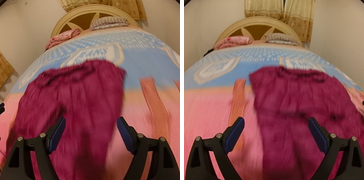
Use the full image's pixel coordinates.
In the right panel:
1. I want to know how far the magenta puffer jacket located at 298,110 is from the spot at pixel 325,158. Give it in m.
0.153 m
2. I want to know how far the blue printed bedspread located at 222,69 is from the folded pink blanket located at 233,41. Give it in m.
0.837 m
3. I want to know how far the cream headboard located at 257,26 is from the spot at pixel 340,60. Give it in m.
1.761 m
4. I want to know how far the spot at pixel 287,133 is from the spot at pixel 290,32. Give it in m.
1.822 m
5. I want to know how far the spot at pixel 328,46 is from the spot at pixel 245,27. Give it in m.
1.848 m
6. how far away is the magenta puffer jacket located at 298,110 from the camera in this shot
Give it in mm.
189 mm
